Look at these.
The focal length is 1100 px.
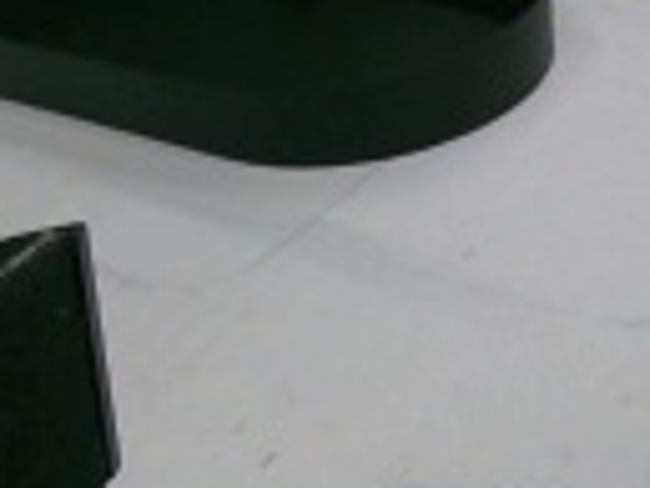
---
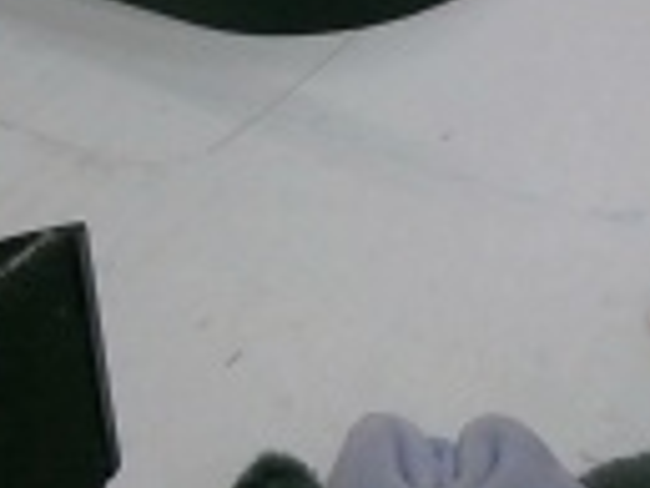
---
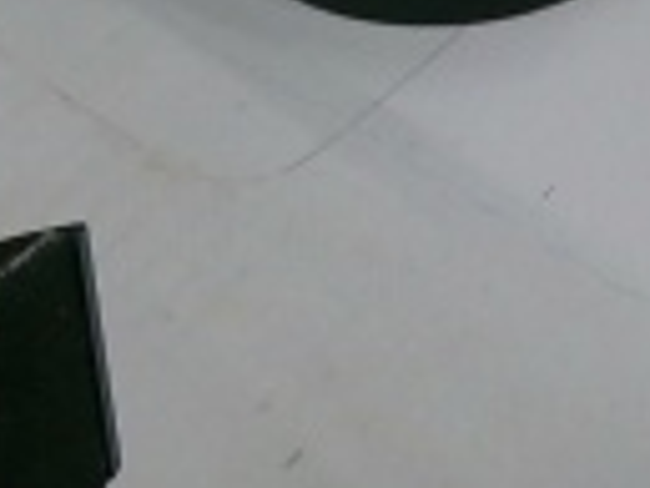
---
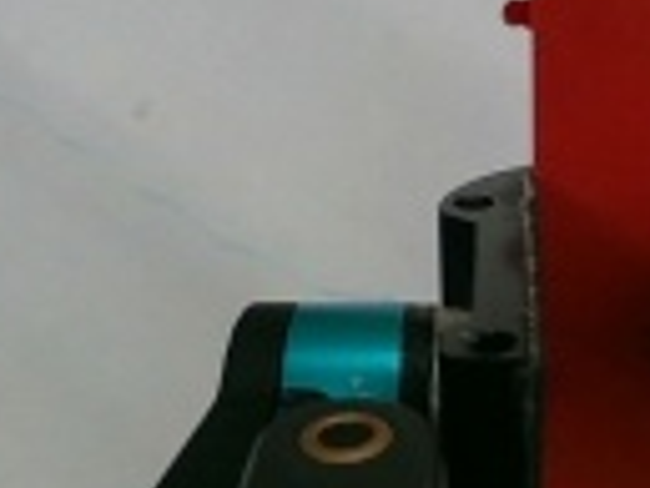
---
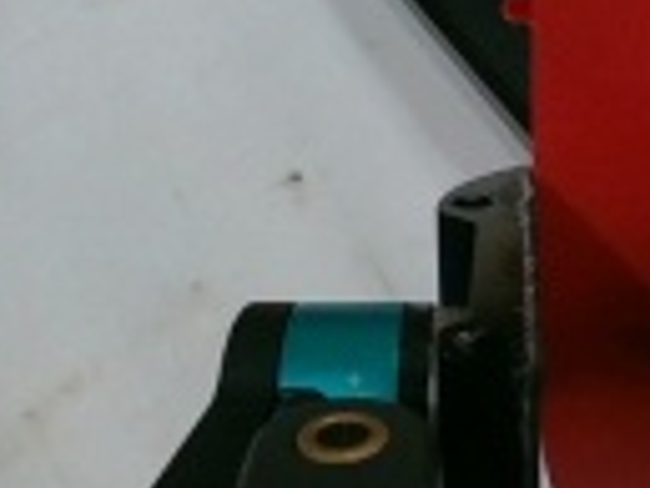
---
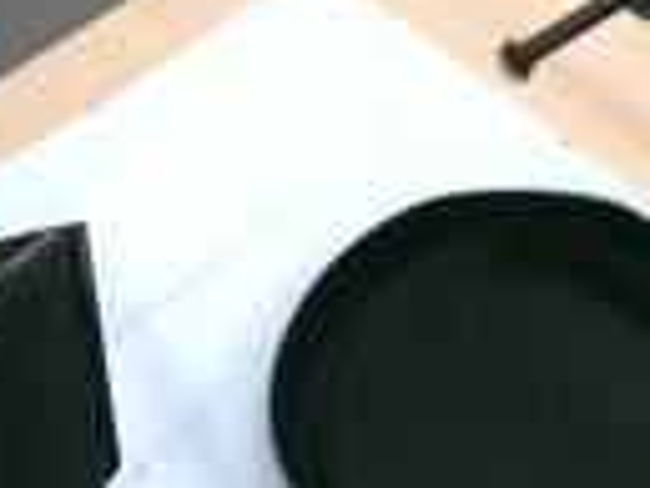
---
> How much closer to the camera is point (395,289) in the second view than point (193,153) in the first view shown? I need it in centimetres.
13.6
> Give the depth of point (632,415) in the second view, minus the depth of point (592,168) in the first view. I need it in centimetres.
-12.0
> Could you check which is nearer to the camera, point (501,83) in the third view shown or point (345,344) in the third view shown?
point (345,344) in the third view shown
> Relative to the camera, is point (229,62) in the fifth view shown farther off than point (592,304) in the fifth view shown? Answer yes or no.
yes
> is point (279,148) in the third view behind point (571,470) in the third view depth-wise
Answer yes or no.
yes
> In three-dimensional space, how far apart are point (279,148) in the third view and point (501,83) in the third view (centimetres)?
6.1
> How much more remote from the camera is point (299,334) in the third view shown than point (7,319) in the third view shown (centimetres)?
17.1
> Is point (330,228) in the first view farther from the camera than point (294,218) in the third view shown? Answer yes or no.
yes
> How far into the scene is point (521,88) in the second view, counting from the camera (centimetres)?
31.1
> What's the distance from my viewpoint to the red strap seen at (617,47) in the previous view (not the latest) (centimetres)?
9.9
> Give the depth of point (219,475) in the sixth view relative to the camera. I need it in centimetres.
40.0
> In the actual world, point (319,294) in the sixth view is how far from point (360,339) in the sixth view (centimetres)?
2.6
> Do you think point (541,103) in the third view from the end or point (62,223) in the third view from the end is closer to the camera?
point (541,103) in the third view from the end
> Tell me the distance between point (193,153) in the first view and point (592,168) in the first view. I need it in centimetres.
14.2
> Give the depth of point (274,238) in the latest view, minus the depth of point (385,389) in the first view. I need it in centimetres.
18.4
